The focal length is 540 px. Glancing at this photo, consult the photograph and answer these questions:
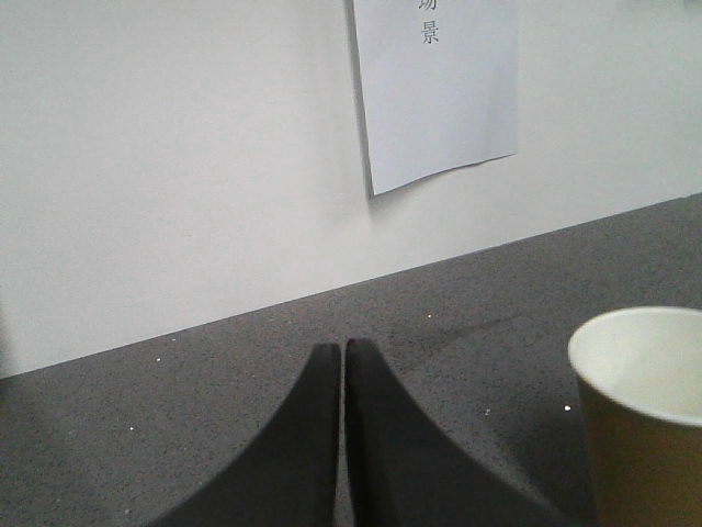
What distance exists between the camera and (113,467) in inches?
17.36

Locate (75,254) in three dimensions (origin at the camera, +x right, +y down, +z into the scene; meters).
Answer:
(-0.279, 0.015, 0.576)

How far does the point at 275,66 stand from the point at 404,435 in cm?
53.0

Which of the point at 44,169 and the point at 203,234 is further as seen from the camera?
the point at 203,234

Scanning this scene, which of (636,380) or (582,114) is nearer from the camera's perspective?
(636,380)

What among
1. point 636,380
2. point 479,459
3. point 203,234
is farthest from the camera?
point 203,234

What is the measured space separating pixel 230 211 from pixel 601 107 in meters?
0.45

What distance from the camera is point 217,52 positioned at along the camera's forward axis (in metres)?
0.54

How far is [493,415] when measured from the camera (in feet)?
1.38

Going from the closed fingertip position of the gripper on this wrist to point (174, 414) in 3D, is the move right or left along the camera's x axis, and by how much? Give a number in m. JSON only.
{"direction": "left", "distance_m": 0.149}

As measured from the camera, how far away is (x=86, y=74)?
1.706 ft

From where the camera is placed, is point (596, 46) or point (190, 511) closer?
point (190, 511)

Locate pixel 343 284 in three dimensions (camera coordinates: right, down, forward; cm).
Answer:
(0.5, 5.5, 66.6)

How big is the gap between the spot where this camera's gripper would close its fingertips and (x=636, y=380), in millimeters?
272

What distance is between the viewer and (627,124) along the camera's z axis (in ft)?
2.19

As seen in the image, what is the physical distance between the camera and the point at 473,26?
581 millimetres

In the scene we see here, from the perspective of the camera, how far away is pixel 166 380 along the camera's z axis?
0.54 metres

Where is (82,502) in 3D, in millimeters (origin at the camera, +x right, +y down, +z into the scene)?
(-194, 198, 411)

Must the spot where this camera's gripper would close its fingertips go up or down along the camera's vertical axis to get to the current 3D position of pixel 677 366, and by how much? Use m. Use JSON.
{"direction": "down", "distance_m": 0.042}

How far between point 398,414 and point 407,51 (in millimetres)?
543

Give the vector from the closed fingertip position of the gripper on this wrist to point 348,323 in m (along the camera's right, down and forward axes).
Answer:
(0.009, 0.060, 0.463)

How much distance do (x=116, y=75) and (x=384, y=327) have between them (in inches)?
14.35

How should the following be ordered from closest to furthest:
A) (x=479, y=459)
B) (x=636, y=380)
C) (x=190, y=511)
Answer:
(x=190, y=511), (x=636, y=380), (x=479, y=459)

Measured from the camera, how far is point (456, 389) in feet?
1.50

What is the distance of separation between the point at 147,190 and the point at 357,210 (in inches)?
9.17

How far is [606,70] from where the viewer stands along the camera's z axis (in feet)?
2.07

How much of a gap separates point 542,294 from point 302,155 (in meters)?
0.30
